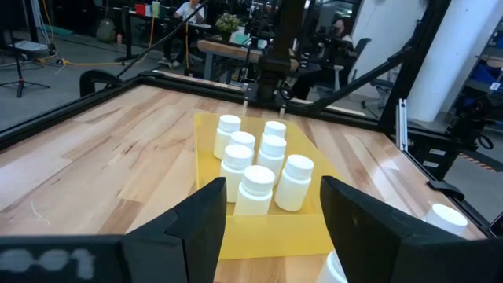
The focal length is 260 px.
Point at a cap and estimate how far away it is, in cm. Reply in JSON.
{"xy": [299, 166], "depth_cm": 32.4}
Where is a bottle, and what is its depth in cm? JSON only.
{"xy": [294, 184], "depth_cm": 33.0}
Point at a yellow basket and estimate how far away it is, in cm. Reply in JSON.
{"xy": [284, 233], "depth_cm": 25.7}
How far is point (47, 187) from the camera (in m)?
0.307
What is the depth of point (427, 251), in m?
0.049
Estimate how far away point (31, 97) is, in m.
2.258
